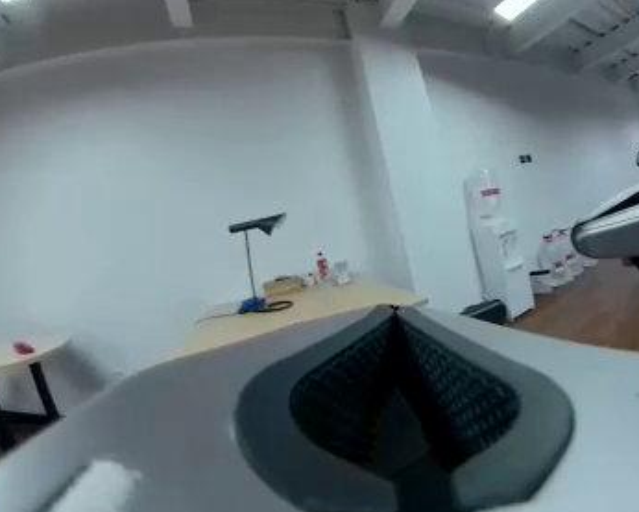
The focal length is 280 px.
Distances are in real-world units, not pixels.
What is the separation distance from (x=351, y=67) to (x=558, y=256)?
9.281 feet

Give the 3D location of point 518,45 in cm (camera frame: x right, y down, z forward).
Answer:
(233.1, -243.2, 208.9)

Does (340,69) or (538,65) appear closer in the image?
(340,69)

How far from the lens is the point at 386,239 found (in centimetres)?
219.8

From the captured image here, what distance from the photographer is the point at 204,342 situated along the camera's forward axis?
1221mm

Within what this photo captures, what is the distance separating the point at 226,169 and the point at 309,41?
125.4cm

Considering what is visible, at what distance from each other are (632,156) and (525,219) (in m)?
3.99

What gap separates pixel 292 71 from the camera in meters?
1.93

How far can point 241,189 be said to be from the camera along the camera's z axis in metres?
1.98

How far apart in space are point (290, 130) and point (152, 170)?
104.8 centimetres

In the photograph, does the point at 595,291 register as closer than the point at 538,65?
Yes

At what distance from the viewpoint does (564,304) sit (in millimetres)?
1927

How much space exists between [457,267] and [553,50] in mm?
3924

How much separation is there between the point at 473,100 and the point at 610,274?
7.739ft

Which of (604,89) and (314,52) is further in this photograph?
(604,89)

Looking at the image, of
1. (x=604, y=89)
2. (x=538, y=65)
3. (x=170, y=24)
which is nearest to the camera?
(x=170, y=24)

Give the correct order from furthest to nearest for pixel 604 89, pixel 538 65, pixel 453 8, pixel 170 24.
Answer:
pixel 604 89 > pixel 538 65 > pixel 453 8 > pixel 170 24

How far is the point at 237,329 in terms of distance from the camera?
1.33 m

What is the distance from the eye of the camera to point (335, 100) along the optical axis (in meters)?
2.02

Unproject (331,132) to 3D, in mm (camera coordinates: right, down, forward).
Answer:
(67, -962, 2046)

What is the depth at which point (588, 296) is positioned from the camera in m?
1.82

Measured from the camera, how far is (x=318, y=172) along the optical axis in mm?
2063

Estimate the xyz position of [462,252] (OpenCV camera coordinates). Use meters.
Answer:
(1.120, 0.018, 2.046)
